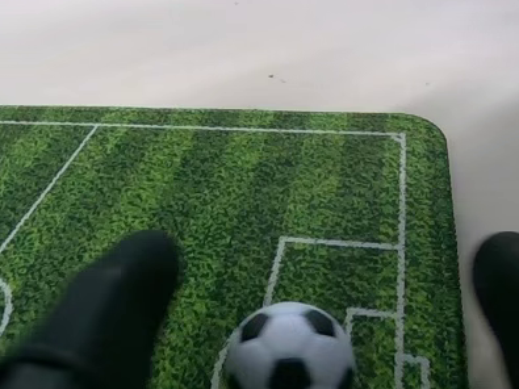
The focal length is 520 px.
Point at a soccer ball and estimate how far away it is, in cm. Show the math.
Pixel: (289, 366)
Endpoints: (225, 366), (355, 366)
Size in the image = 355 - 225 = 130 px
True size ≈ 2.5 cm
Distance from the camera = focal length · true size / size in the image = 520 · 2.5 / 130 = 10.0 cm
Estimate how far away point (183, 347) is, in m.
0.12
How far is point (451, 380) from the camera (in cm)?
10.8
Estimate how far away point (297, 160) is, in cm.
17.1
